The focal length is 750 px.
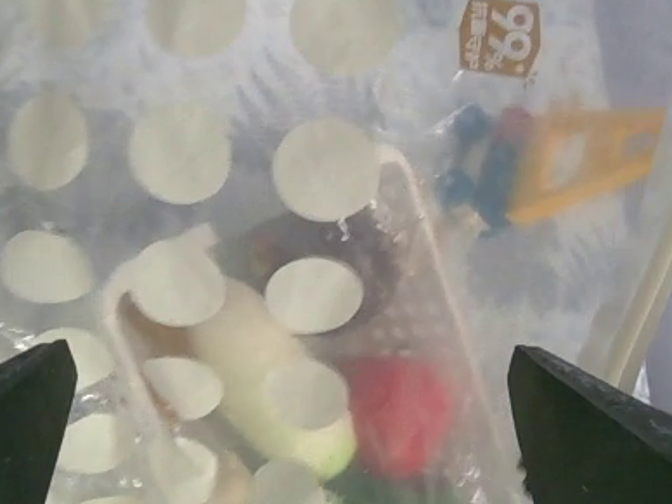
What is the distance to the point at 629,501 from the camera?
0.319 ft

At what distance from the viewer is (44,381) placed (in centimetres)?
12.9

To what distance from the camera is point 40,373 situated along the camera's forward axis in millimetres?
127

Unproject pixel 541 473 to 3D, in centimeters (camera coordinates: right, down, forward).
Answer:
(3.6, 3.9, 13.2)

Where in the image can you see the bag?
(253,189)

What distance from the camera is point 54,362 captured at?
135mm

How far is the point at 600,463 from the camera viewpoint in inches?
4.18

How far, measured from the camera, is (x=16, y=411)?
4.56 inches

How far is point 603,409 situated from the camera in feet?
0.352

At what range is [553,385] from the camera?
4.97 inches
